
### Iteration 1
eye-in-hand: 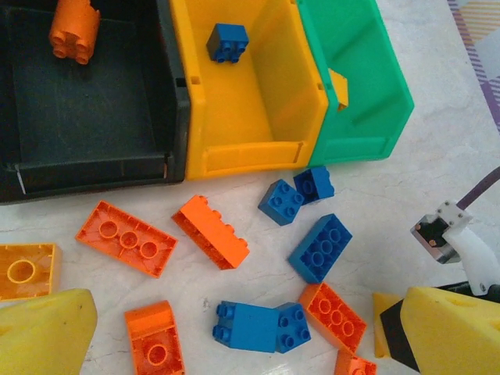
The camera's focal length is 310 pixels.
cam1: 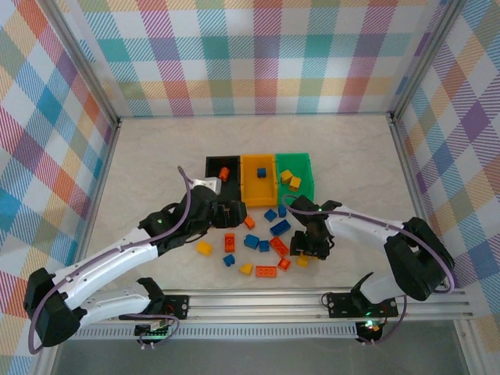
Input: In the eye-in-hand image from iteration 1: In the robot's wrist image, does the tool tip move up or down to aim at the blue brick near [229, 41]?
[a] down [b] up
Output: b
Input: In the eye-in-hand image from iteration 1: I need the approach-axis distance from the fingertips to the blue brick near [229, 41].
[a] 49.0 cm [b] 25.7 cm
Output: b

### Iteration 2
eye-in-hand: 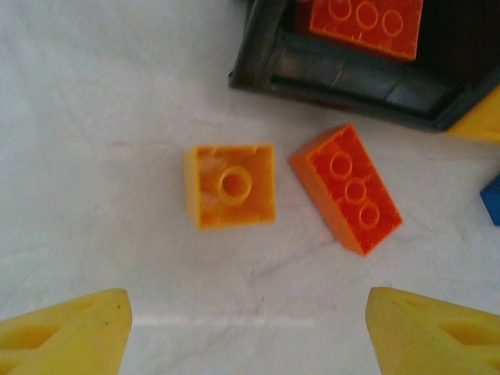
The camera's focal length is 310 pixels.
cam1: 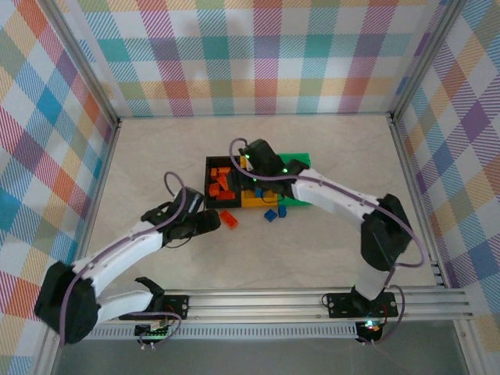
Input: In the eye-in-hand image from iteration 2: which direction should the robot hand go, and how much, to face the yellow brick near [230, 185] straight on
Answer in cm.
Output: 0.7 cm left, then 1.9 cm up.
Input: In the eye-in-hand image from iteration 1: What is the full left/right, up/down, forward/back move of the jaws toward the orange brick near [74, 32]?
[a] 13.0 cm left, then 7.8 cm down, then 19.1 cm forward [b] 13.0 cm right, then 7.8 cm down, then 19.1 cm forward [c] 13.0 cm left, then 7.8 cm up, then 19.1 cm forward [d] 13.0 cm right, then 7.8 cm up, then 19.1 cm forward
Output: c
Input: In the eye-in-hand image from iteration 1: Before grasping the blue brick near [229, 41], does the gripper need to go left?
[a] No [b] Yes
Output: b
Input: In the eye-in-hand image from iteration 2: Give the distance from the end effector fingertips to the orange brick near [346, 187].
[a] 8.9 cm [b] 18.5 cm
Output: a
